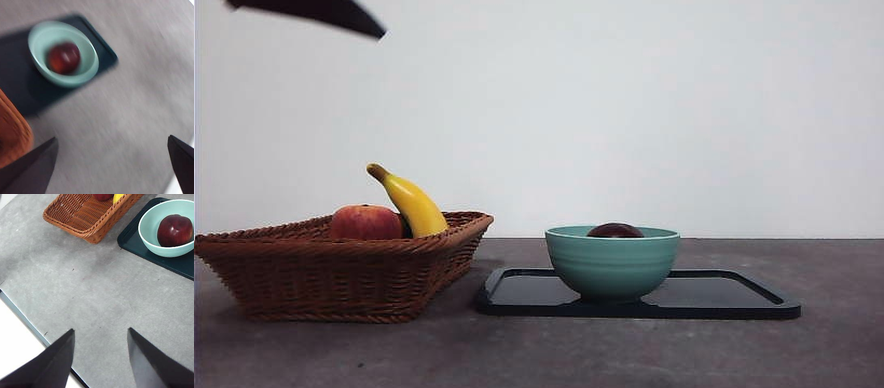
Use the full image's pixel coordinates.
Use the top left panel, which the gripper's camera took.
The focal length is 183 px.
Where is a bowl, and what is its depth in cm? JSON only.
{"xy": [42, 38], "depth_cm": 35.1}
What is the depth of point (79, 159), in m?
0.326
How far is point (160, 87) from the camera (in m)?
0.501
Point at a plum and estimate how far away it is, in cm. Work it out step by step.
Position in the image: (64, 58)
Opposite edges: (48, 62), (80, 55)
Span in the image = √((80 − 48)² + (62 − 55)²) = 33 px
Physical span ≈ 6.2 cm
Distance = focal length × physical span / span in the image = 183 × 6.2 / 33 = 34.4 cm
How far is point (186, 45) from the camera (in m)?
0.659
